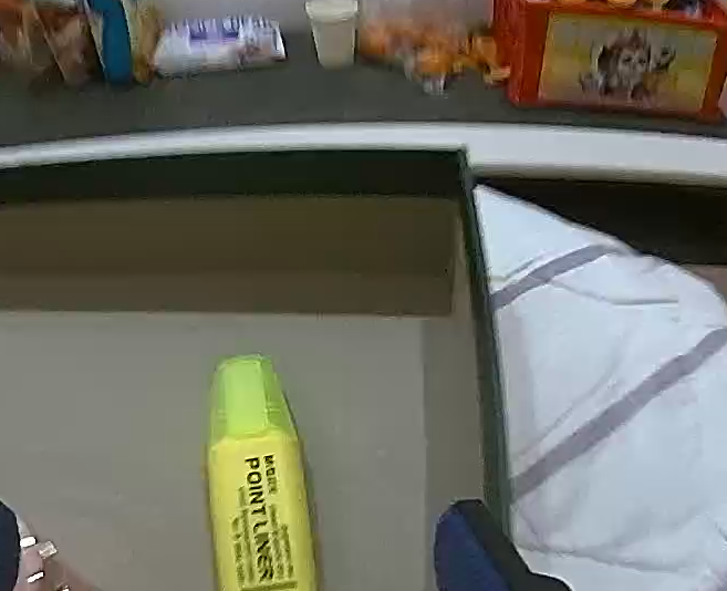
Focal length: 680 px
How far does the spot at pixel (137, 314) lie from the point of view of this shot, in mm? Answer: Somewhere near 239 millimeters.
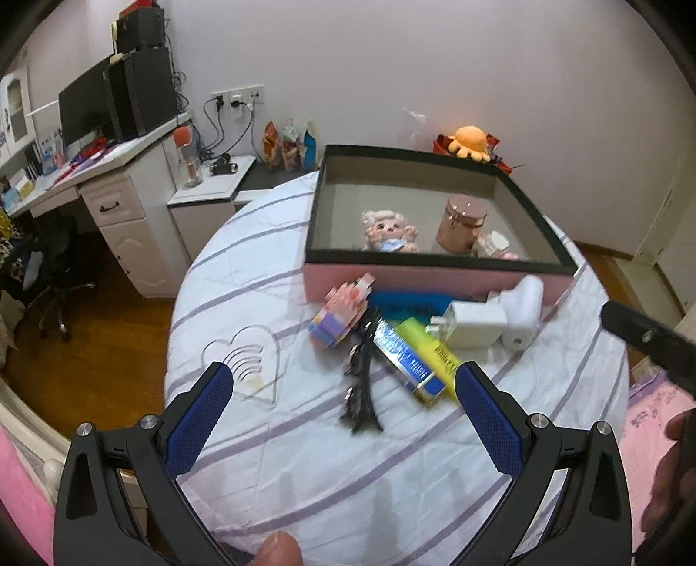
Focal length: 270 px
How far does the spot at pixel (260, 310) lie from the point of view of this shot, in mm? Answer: Somewhere near 226 millimeters.
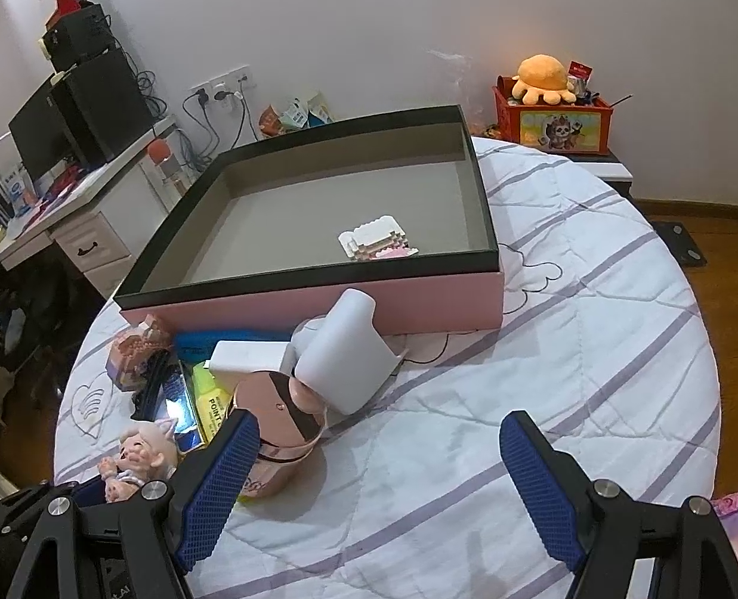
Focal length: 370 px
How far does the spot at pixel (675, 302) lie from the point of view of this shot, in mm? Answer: Somewhere near 186 millimeters.
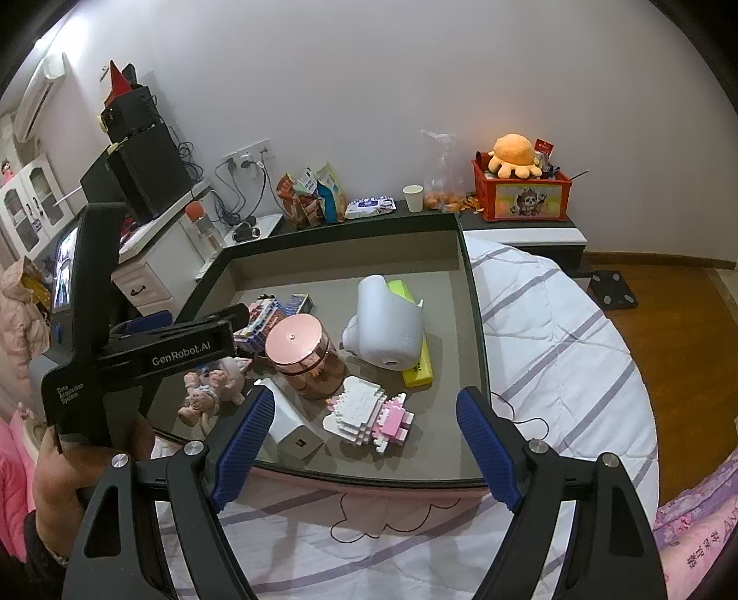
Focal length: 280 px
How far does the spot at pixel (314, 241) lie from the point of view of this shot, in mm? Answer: Somewhere near 299 millimeters.
